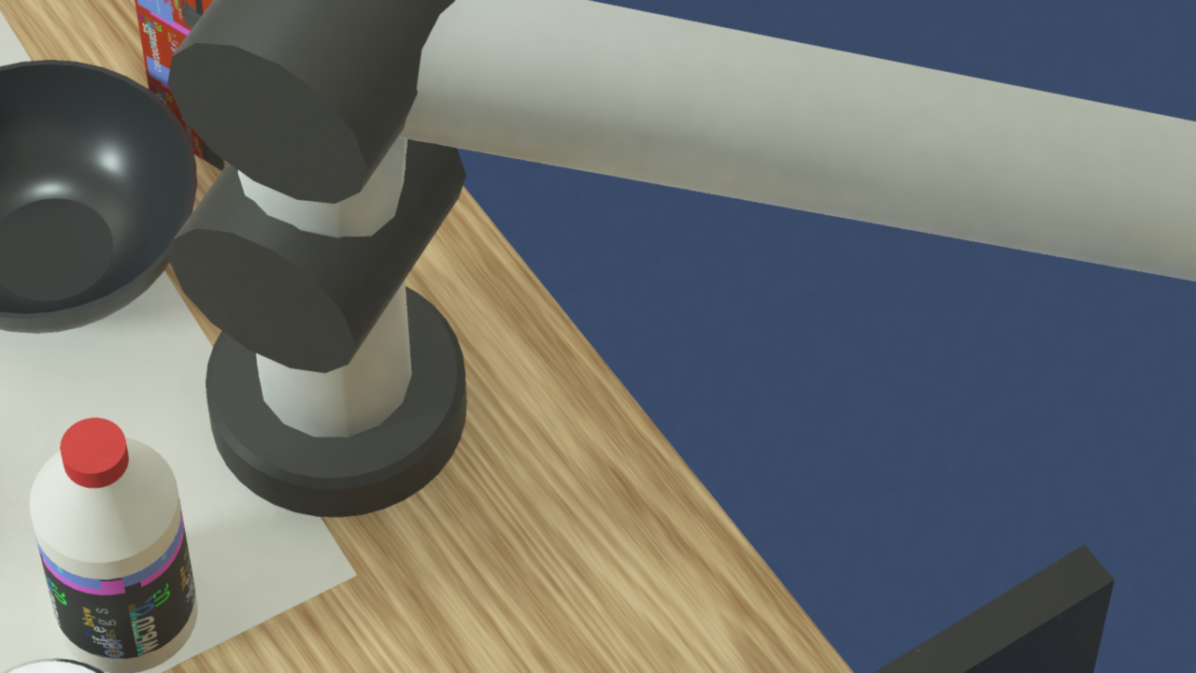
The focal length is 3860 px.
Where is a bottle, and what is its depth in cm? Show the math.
Pixel: (114, 550)
Edge pixels: (41, 558), (184, 531)
Span in pixels = √((184 - 41)² + (558 - 531)²) = 146 px
True span ≈ 6.7 cm
Depth = focal length · true span / span in pixels = 3860 · 6.7 / 146 = 177.1 cm
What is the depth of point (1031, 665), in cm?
158.6
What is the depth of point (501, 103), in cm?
167.5
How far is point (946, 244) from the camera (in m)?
3.10
